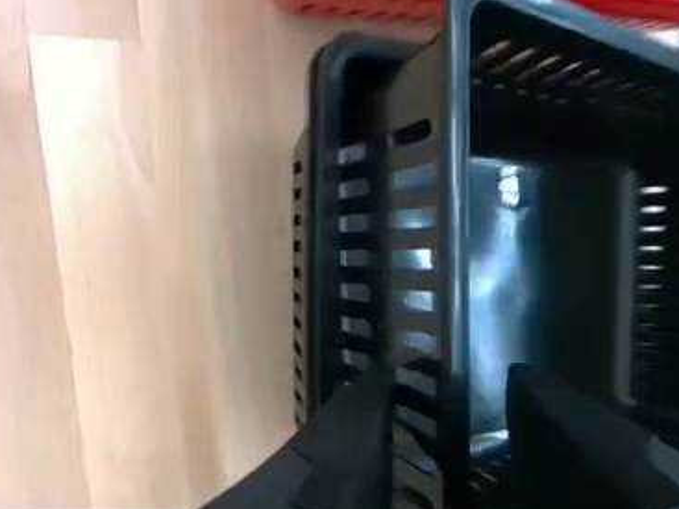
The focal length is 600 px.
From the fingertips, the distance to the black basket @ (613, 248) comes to 20.8 cm.
